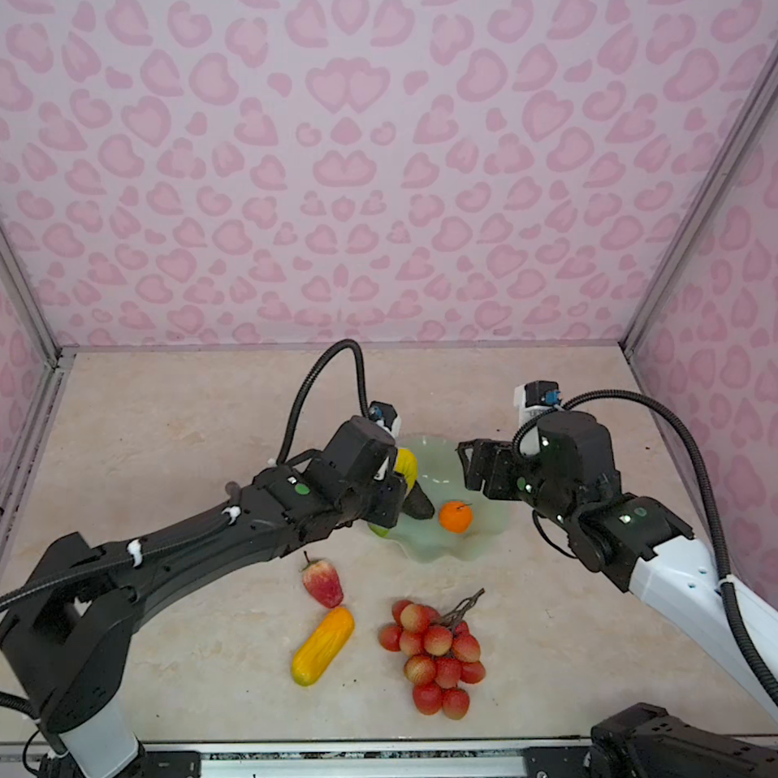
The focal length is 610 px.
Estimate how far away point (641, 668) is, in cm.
84.1
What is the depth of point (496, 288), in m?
1.173
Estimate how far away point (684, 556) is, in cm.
53.0
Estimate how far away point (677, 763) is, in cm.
57.9
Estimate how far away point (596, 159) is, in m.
0.972
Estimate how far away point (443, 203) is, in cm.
103.8
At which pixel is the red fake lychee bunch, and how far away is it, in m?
(443, 656), 0.795 m
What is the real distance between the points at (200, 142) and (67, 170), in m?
0.224
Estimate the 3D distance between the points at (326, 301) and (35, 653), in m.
0.852
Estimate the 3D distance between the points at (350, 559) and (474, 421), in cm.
36.6
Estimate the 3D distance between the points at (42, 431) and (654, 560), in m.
1.009
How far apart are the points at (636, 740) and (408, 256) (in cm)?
80.1
